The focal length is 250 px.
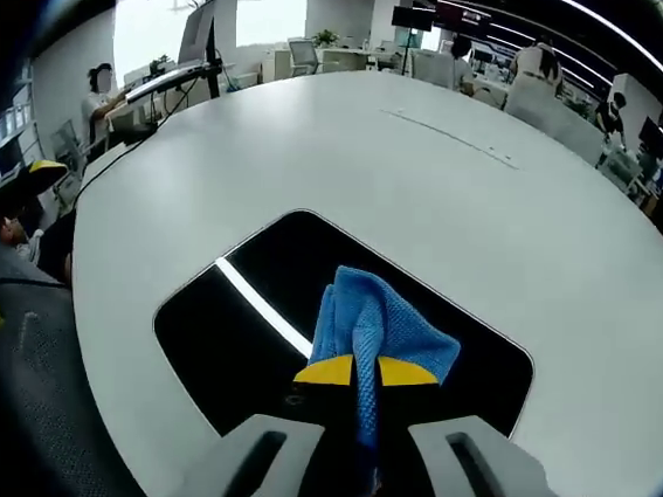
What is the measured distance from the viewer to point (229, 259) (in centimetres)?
17.3

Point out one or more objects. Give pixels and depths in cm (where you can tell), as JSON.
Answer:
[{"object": "mirror", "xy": [232, 326]}, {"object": "cleaning cloth", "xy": [373, 326], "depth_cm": 11.7}]

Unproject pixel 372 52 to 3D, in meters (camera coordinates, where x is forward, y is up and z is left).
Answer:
(2.914, 3.109, -0.572)

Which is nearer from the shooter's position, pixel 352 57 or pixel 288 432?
pixel 288 432

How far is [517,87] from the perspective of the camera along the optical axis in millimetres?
597

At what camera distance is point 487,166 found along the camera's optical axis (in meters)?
0.298

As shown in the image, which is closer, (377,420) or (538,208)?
(377,420)

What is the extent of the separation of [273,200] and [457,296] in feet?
0.590

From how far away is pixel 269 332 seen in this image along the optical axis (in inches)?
5.38

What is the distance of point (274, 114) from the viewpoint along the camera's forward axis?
407 millimetres

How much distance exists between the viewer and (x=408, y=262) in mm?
178

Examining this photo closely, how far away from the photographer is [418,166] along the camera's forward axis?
0.277m

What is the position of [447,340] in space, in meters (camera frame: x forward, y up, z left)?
(0.109, -0.048, -0.059)

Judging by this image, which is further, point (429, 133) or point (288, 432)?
point (429, 133)

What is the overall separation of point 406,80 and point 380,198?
0.900 metres

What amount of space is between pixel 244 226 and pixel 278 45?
5.450 metres

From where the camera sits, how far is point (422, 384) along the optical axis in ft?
0.255

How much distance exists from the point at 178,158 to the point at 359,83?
0.608 m
